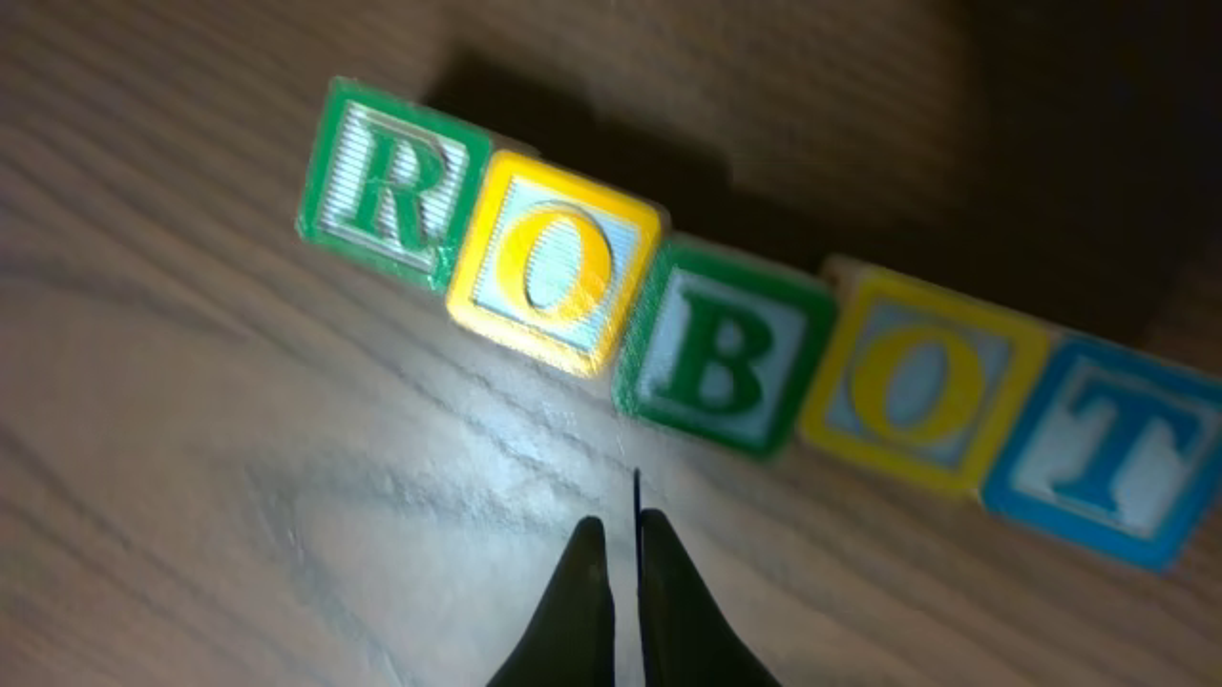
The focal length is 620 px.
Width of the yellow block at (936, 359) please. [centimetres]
2.9 centimetres or so.
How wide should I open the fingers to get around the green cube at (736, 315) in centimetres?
I'd say 3.0 centimetres.
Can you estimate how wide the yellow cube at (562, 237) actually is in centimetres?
Around 2.9 centimetres across.
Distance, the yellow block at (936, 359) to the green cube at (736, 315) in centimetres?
Somewhere around 3.1 centimetres.
